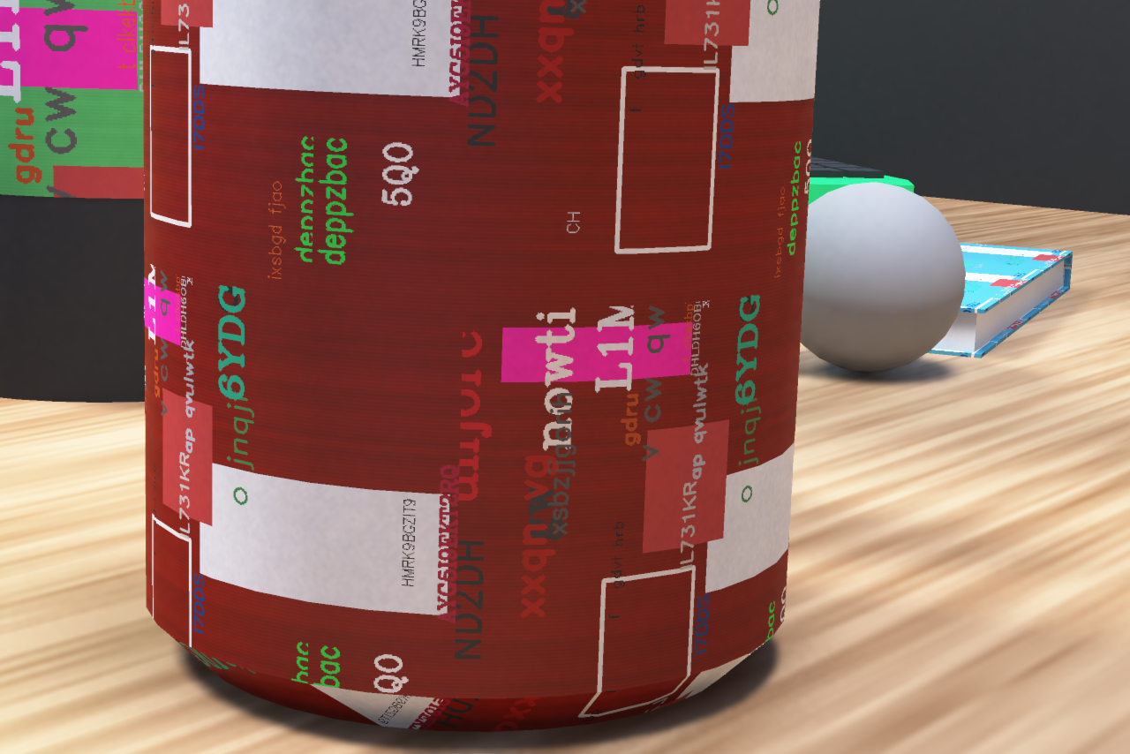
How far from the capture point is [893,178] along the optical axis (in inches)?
32.51

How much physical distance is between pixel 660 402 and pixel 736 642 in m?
0.033

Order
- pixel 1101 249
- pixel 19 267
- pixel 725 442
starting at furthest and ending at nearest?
1. pixel 1101 249
2. pixel 19 267
3. pixel 725 442

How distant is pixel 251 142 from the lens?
202 millimetres

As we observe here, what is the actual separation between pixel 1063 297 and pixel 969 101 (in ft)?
1.079

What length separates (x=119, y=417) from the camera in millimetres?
368

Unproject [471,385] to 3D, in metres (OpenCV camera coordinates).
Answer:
(-0.010, 0.001, 0.200)

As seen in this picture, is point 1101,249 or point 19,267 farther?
point 1101,249

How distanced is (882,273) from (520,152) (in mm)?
235

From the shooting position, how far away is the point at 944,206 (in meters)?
0.862

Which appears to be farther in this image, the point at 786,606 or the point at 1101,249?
the point at 1101,249

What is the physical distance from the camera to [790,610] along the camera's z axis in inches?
10.29

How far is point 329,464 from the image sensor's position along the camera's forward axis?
20.4cm

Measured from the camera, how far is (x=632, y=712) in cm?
21.8

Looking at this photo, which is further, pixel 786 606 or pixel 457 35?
pixel 786 606

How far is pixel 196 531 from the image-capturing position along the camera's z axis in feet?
0.709

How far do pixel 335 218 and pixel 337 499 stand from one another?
0.097 ft

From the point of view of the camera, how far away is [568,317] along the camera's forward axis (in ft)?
0.657

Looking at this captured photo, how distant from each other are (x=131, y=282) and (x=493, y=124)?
0.198 meters

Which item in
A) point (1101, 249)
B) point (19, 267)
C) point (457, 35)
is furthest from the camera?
point (1101, 249)

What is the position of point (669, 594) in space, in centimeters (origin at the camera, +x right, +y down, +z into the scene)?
(1.1, 2.4, 21.2)

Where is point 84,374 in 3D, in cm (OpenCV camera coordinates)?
(-9.4, 0.0, 37.9)

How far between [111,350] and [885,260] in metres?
0.164
